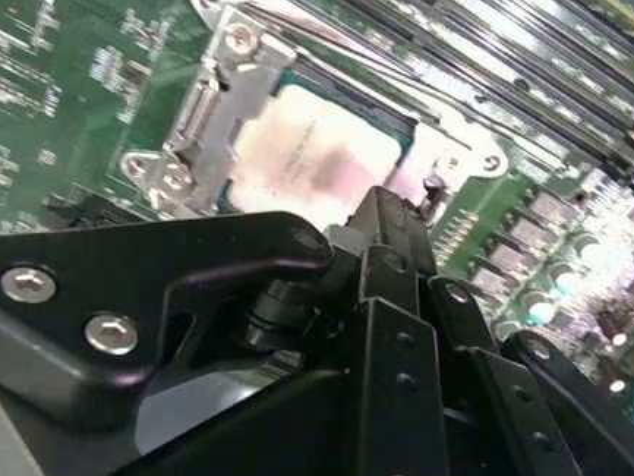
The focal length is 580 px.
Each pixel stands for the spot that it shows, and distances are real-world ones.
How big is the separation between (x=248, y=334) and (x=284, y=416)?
3.3cm

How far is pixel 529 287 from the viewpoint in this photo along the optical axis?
20.0 centimetres

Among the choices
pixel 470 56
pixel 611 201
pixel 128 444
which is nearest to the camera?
pixel 128 444

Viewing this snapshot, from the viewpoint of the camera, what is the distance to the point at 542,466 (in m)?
0.08

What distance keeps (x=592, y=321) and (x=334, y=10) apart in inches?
5.56

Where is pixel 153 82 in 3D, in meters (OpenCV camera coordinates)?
(-0.048, -0.045, 0.173)

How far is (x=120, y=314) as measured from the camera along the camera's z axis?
7.5 centimetres

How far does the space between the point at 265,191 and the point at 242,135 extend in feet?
0.06

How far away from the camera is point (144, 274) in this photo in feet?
0.27

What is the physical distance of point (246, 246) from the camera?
0.10 meters

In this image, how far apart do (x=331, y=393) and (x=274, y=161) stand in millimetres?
102

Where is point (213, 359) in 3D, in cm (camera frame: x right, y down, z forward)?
(-1.8, 2.2, 10.4)

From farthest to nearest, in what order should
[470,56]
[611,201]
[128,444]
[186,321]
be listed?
[611,201] → [470,56] → [186,321] → [128,444]

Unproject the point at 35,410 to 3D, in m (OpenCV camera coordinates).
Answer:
(-0.033, 0.020, 0.069)

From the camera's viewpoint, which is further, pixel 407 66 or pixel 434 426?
pixel 407 66

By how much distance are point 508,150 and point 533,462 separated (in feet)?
0.39

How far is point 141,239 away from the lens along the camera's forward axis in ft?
0.30

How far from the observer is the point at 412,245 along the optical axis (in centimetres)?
13.8

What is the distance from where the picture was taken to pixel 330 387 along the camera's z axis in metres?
0.09

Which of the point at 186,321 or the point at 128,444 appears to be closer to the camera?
the point at 128,444

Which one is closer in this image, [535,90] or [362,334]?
[362,334]

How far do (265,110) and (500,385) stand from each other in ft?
0.35

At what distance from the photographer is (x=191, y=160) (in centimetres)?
17.7
